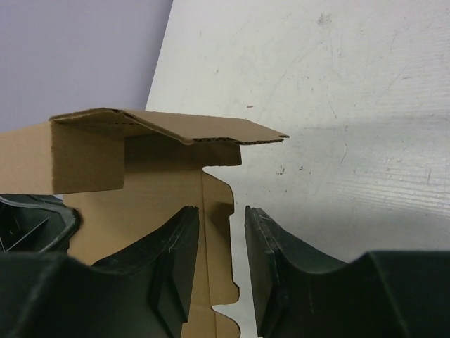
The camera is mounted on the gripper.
claw tip to the box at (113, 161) distance: 2.5in
